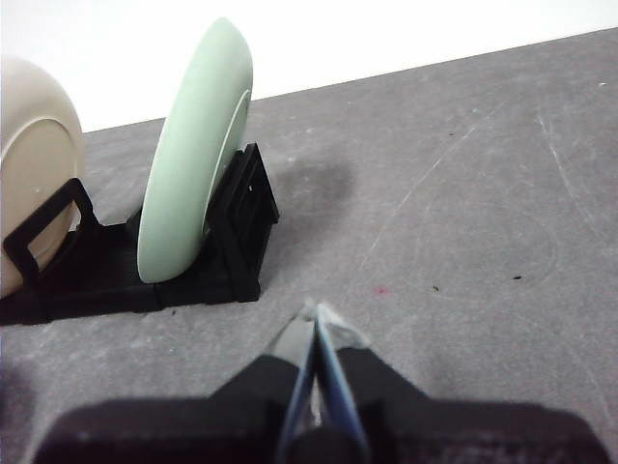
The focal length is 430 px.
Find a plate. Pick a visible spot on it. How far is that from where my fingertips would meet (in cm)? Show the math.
Where the fingertips would meet: pixel (316, 314), depth ≈ 13.4 cm
Plate: pixel (200, 139), depth ≈ 24.4 cm
Ahead = object depth − fingertip depth = 24.4 − 13.4 = 11.0 cm
Right of the fingertips ≈ -6.5 cm
Down from the fingertips ≈ -7.7 cm
Straight-line distance = √(ahead² + right² + down²) = √(11.0² + (-6.5)² + (-7.7)²) = 14.9 cm
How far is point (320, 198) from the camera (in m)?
0.434
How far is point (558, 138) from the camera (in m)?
0.427
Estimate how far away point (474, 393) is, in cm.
23.0
